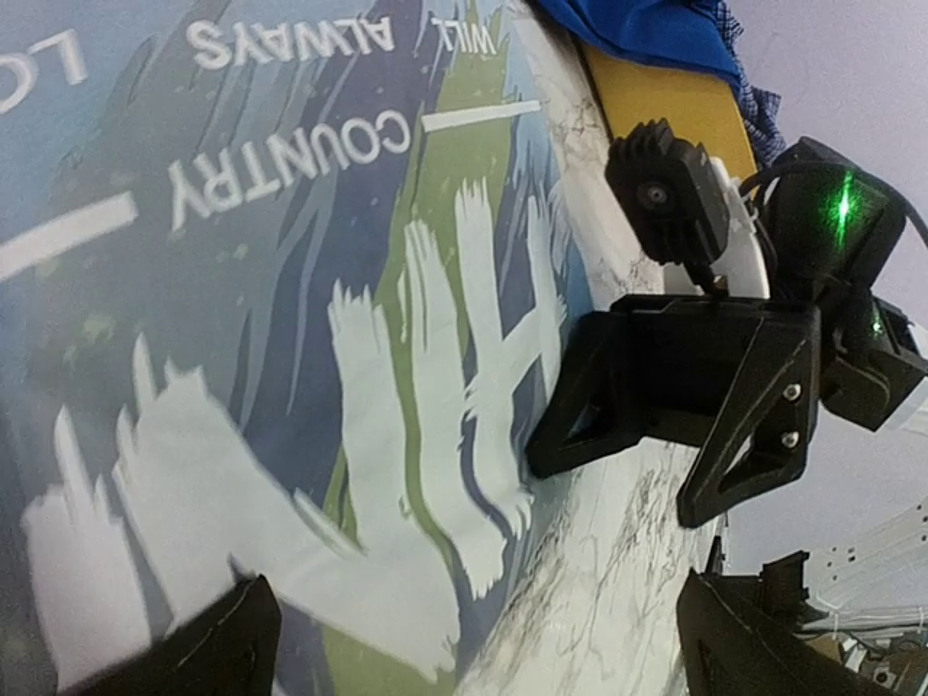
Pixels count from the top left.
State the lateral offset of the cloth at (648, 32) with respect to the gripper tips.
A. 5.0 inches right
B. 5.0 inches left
A
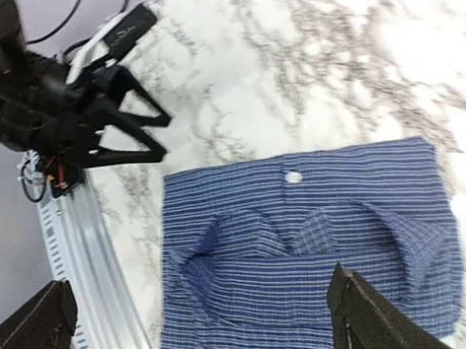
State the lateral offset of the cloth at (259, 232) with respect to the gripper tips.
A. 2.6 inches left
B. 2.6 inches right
B
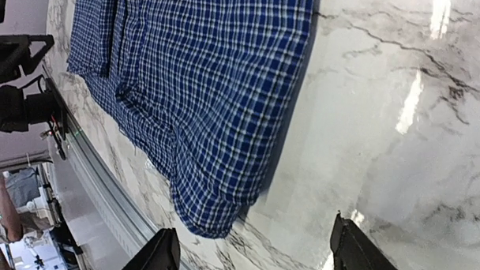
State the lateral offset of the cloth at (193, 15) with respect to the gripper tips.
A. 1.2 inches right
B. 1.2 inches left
B
